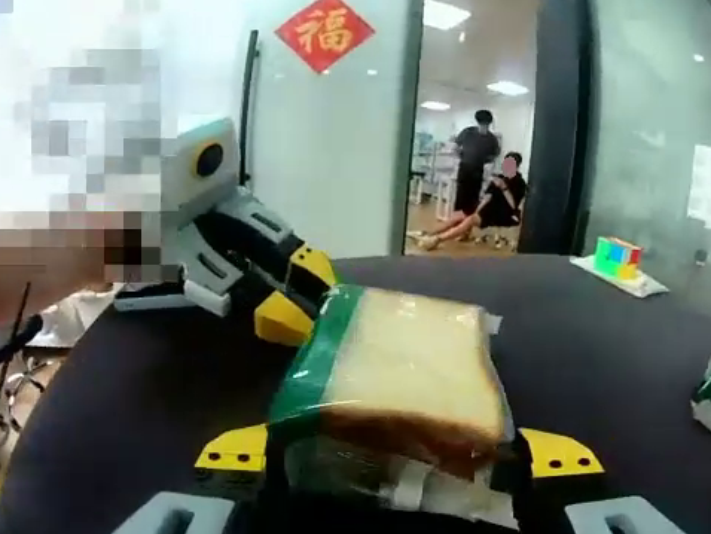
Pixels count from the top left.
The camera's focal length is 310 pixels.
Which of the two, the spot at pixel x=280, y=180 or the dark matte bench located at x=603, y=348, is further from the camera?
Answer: the spot at pixel x=280, y=180
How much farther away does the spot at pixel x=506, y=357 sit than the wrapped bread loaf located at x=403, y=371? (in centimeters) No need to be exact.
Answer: roughly 10 centimetres
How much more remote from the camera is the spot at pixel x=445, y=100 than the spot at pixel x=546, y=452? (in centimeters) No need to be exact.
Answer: roughly 271 centimetres
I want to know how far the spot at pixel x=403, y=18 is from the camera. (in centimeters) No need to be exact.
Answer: roughly 110 centimetres
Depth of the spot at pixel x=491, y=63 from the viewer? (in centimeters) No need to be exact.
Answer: roughly 257 centimetres
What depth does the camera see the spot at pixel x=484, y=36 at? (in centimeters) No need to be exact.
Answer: roughly 244 centimetres
